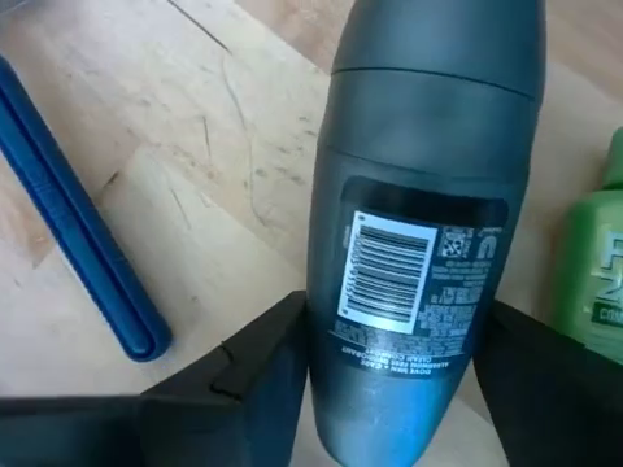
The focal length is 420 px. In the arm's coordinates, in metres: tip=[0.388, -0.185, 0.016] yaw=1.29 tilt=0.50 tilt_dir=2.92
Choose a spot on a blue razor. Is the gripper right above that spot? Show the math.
Blue razor: at (56, 195)
Where the gripper would land: (390, 310)
Error right in the image ~ -0.080 m
Error up in the image ~ 0.028 m
Image right, in the arm's axes = (cos(yaw), sin(yaw)) = (cos(1.29), sin(1.29)) = (0.277, 0.961)
Image up, in the arm's axes = (-sin(yaw), cos(yaw)) = (-0.961, 0.277)
Move = error right * image right + error up * image up = -0.080 * (0.277, 0.961) + 0.028 * (-0.961, 0.277) = (-0.049, -0.069) m
New position = tip + move = (0.388, -0.185) + (-0.049, -0.069) = (0.339, -0.254) m
Distance to move = sqrt((-0.049)**2 + (-0.069)**2) = 0.085 m
Lined up (within 0.02 m)? 0.085 >= 0.02, so no
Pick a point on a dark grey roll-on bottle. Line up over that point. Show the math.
Dark grey roll-on bottle: at (419, 247)
Where the gripper would land: (390, 310)
Error right in the image ~ 0.004 m
Error up in the image ~ 0.012 m
Image right, in the arm's axes = (cos(yaw), sin(yaw)) = (cos(1.29), sin(1.29)) = (0.277, 0.961)
Image up, in the arm's axes = (-sin(yaw), cos(yaw)) = (-0.961, 0.277)
Move = error right * image right + error up * image up = 0.004 * (0.277, 0.961) + 0.012 * (-0.961, 0.277) = (-0.010, 0.007) m
New position = tip + move = (0.388, -0.185) + (-0.010, 0.007) = (0.378, -0.178) m
Distance to move = sqrt((-0.010)**2 + 0.007**2) = 0.012 m
Already lined up (within 0.02 m)? 0.012 < 0.02, so yes
